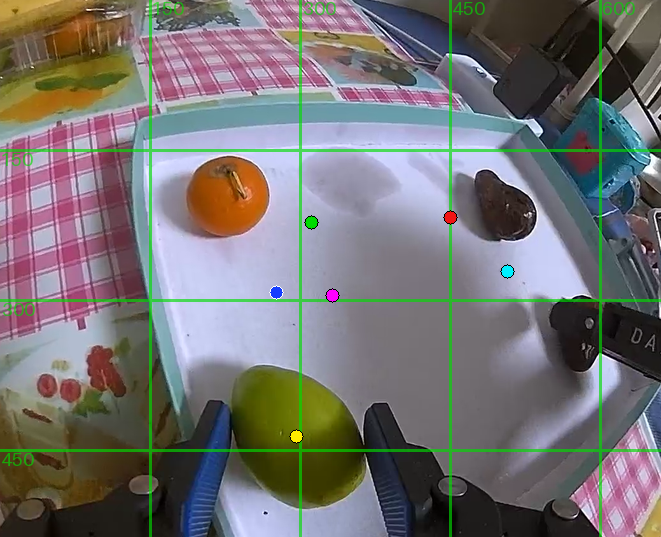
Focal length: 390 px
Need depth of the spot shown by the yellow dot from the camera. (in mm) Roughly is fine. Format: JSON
{"result_mm": 100}
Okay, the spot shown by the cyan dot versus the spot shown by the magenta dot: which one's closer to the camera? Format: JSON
{"result": "spot shown by the magenta dot"}
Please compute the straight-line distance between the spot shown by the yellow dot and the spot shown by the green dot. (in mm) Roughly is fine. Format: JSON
{"result_mm": 112}
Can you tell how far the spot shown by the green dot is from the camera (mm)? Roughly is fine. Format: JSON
{"result_mm": 189}
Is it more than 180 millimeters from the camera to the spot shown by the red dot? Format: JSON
{"result": true}
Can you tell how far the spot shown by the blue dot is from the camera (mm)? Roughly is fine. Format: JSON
{"result_mm": 164}
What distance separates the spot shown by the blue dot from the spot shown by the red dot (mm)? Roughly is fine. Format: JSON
{"result_mm": 119}
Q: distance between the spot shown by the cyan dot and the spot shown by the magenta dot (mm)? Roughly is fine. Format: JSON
{"result_mm": 116}
